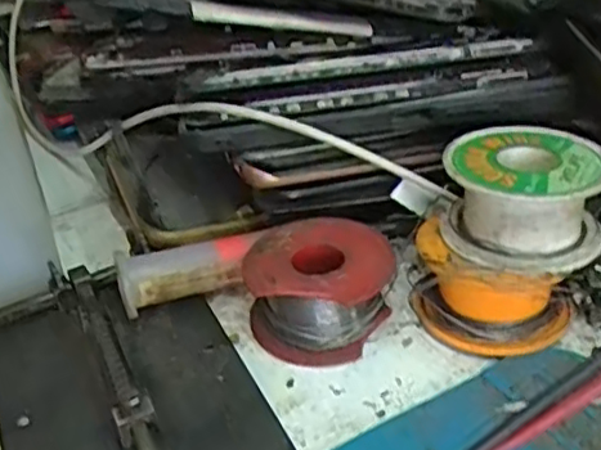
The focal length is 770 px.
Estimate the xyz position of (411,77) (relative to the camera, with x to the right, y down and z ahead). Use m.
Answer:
(0.044, -0.059, 0.306)

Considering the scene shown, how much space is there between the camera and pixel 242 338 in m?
0.273

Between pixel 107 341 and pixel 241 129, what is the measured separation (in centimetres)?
9.6

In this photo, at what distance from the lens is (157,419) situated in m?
0.232

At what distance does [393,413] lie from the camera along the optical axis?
0.786 ft

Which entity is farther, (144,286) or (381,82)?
(381,82)

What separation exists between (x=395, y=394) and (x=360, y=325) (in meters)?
0.028

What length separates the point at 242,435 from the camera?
0.231m

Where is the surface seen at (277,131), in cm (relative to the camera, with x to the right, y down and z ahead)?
(-0.9, -3.6, 29.9)

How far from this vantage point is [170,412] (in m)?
0.240

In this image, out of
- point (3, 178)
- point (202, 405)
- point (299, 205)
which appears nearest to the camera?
point (202, 405)

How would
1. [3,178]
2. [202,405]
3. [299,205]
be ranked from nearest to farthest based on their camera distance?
1. [202,405]
2. [3,178]
3. [299,205]

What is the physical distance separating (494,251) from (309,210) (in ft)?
0.263

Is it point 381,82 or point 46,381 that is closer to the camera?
point 46,381

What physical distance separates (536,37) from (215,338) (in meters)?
0.170

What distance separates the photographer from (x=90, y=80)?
1.217 ft

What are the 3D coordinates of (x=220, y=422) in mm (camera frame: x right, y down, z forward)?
(-25, 61, 236)

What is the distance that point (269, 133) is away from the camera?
298 mm

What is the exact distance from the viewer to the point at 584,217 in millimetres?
258

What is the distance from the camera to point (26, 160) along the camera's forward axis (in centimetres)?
26.0

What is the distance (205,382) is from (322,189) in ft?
0.287

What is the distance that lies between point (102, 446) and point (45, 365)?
4.7 cm

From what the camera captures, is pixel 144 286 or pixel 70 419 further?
pixel 144 286
